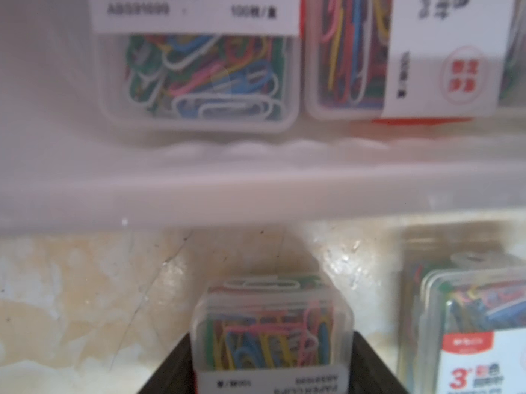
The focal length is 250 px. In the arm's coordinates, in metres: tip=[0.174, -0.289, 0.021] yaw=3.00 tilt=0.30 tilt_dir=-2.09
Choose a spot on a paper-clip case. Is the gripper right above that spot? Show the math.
Paper-clip case: at (173, 81)
Where the gripper would land: (271, 345)
Error right in the picture ≈ -0.026 m
Error up in the picture ≈ 0.083 m
Picture right, in the arm's axes = (cos(yaw), sin(yaw)) = (cos(3.00), sin(3.00)) = (-0.990, 0.141)
Picture up, in the arm's axes = (-sin(yaw), cos(yaw)) = (-0.141, -0.990)
Move = error right × picture right + error up × picture up = -0.026 × (-0.990, 0.141) + 0.083 × (-0.141, -0.990) = (0.014, -0.086) m
Target = tip + move = (0.174, -0.289) + (0.014, -0.086) = (0.188, -0.375) m
Distance to move = √(0.014² + (-0.086)²) = 0.087 m
Lined up (within 0.02 m)? 0.087 ≥ 0.02, so no
